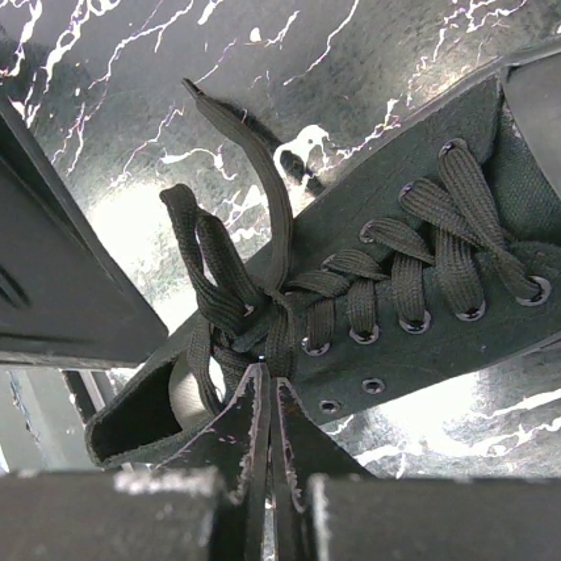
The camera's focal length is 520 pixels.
Query: Advance the TCP 1 cm along its approach direction: would it remain short of the shoe located at column 520, row 220?
(A) Yes
(B) No
Result: (A) Yes
Query: Please report the left/right offset of the shoe located at column 520, row 220 from the gripper.
(A) left by 6.8 cm
(B) right by 6.8 cm
Result: (B) right by 6.8 cm
